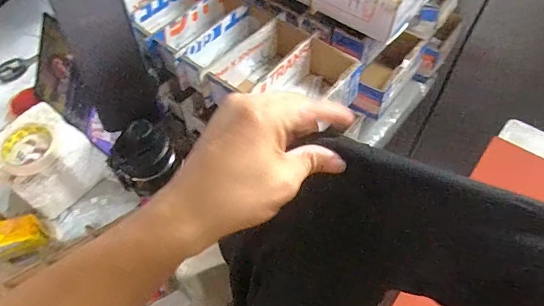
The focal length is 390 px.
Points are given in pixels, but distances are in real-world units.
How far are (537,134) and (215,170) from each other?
609mm

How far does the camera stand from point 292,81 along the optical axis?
61.3cm

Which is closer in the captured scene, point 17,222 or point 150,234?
point 150,234

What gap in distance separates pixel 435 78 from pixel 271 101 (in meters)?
0.743

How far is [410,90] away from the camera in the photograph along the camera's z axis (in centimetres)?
81.9

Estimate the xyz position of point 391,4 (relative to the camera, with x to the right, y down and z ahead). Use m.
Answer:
(0.159, -0.199, 0.520)

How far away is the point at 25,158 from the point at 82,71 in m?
0.219

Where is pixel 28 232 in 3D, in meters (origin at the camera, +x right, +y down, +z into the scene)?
(-0.394, 0.130, 0.630)

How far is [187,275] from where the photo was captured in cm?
62.9

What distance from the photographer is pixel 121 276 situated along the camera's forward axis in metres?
0.243

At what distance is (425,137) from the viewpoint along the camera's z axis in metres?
0.933

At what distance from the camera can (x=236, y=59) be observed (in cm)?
58.9

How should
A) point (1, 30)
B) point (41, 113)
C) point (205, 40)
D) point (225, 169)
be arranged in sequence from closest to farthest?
1. point (225, 169)
2. point (205, 40)
3. point (41, 113)
4. point (1, 30)

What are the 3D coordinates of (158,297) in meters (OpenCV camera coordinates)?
(-0.161, 0.203, 0.548)

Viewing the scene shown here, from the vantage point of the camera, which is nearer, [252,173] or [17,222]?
[252,173]

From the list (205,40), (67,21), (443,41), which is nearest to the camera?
(67,21)

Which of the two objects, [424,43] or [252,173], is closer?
[252,173]

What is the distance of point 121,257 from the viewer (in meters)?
0.240

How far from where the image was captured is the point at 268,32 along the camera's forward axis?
0.612 meters

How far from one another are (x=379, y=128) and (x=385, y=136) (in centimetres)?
2.9

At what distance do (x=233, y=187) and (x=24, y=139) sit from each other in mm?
578

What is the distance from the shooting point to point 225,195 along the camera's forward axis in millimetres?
230

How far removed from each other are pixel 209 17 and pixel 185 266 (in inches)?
16.73
